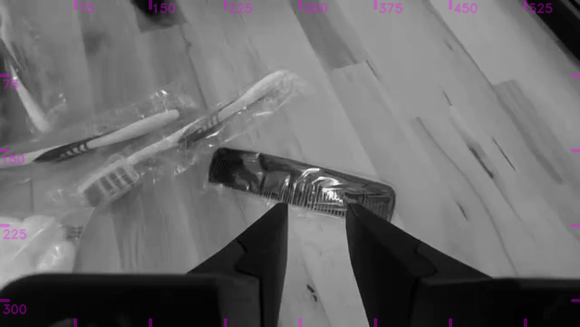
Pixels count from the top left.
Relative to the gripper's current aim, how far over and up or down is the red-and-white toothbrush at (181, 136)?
Left: 0.087 m, up: 0.002 m.

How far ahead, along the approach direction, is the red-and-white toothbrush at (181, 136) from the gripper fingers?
Approximately 0.105 m.

